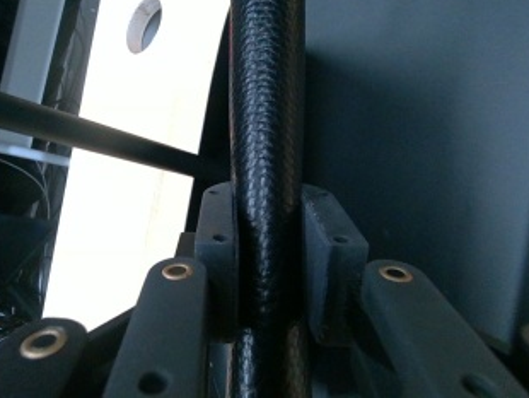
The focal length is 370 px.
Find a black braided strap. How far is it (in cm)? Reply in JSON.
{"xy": [267, 9], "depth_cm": 9.5}
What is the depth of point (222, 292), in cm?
7.9
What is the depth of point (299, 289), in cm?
9.2
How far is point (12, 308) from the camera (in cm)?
154.1
